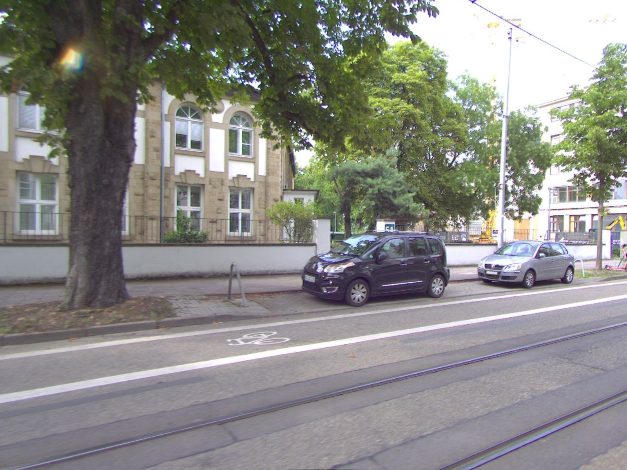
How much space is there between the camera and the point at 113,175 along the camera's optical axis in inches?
274

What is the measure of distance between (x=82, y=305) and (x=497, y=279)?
11955mm

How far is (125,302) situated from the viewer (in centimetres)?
709

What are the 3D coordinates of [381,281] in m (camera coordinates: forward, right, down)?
(8.95, 1.60, 1.05)

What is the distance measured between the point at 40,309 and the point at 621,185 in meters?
62.2

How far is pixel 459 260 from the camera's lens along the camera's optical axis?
57.6 ft

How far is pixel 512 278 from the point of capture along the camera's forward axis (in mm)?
11857

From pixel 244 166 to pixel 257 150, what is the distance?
1000 millimetres

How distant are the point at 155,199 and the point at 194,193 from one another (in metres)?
4.40

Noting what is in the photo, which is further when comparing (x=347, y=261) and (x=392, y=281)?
(x=392, y=281)

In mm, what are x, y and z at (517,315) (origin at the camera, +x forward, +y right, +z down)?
(7088, 3813, 1446)

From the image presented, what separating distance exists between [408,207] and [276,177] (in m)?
6.91

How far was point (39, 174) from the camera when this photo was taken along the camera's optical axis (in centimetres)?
1545

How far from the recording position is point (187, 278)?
10987 millimetres

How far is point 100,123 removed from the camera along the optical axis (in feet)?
22.1

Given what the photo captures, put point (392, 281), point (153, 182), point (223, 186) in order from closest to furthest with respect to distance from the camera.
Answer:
point (392, 281), point (153, 182), point (223, 186)

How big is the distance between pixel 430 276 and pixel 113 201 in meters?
7.35

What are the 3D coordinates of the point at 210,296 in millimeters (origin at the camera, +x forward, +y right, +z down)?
(8614, -2278, 1305)

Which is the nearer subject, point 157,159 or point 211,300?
point 211,300

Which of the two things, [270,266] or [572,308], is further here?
[270,266]

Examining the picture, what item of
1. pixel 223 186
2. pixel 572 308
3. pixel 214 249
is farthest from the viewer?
pixel 223 186

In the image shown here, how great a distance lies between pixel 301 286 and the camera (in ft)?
29.7

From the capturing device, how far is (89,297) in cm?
672
